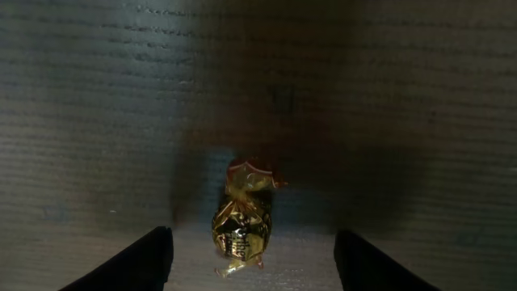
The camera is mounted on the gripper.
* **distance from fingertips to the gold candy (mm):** 17
